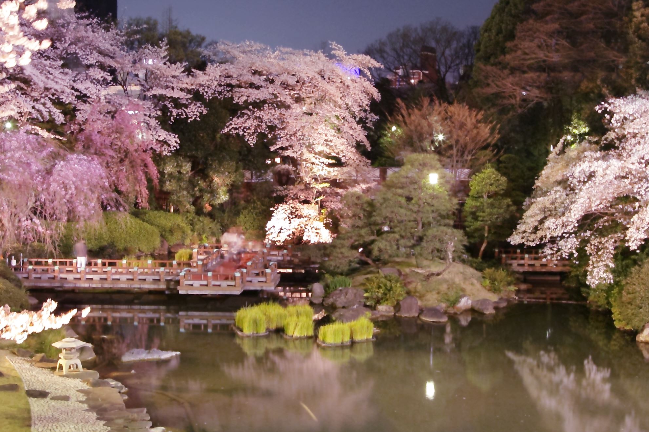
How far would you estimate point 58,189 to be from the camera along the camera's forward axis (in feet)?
47.7

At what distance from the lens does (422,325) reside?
1460 cm

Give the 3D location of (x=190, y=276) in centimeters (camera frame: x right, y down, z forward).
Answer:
(-293, 133, 1664)

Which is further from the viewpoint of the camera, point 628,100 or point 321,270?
point 321,270

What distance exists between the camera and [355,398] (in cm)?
1000

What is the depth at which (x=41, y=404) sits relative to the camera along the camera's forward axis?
29.1 feet

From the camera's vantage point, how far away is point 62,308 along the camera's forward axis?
599 inches

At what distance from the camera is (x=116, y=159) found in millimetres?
18174

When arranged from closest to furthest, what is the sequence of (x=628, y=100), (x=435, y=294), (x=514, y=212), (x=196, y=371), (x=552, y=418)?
(x=552, y=418), (x=196, y=371), (x=628, y=100), (x=435, y=294), (x=514, y=212)

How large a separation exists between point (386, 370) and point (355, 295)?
3.61 m

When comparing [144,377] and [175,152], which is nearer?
[144,377]

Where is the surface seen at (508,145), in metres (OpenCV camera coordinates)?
(5.67, -2.17, 22.35)

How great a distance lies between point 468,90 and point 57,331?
16.5 m

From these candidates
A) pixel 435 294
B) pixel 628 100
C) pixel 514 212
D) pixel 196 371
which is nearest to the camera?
pixel 196 371

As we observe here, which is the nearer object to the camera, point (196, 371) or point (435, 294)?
point (196, 371)

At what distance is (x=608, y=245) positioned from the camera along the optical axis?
13.5 m

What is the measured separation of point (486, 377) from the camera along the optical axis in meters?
11.1

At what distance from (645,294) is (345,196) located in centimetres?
722

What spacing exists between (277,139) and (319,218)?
120 inches

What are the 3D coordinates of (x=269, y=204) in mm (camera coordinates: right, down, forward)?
(-1486, -345, 20763)

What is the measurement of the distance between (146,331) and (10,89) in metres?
5.15

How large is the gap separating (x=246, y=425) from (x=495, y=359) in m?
4.92

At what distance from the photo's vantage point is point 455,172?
20.3m
